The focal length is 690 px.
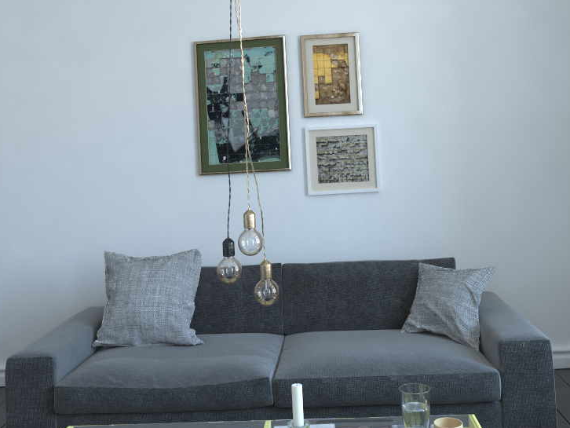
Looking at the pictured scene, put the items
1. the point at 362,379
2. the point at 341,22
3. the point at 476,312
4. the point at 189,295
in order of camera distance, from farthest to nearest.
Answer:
the point at 341,22 > the point at 189,295 > the point at 476,312 > the point at 362,379

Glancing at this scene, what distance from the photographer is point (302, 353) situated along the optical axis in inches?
131

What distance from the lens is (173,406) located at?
309 centimetres

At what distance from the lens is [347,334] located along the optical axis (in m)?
3.62

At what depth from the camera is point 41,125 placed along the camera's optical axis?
4236 mm

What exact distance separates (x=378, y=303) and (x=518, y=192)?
1124mm

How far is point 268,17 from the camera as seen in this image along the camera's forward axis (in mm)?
4092

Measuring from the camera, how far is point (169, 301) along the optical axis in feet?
11.7

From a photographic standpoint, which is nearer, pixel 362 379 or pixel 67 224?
pixel 362 379

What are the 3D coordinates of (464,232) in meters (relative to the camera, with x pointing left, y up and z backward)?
(-1.06, -0.10, -4.13)

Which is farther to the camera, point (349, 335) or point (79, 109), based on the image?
point (79, 109)

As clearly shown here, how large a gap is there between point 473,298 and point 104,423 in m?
1.79

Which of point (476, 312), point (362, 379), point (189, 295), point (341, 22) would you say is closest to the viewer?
point (362, 379)

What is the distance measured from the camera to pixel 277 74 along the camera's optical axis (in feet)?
13.5

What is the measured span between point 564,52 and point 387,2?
3.56ft

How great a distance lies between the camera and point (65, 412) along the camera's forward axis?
3133mm

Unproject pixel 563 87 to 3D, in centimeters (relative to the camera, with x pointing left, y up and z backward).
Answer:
(-165, 74, -402)

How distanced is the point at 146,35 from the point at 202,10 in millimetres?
376

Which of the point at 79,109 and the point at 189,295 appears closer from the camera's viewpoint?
the point at 189,295

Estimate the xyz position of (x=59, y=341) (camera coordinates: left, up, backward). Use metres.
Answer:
(1.06, -0.59, -3.36)

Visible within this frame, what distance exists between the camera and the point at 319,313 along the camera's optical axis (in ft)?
12.4

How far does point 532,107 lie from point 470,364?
1735 mm

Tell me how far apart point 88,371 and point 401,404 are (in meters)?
1.58
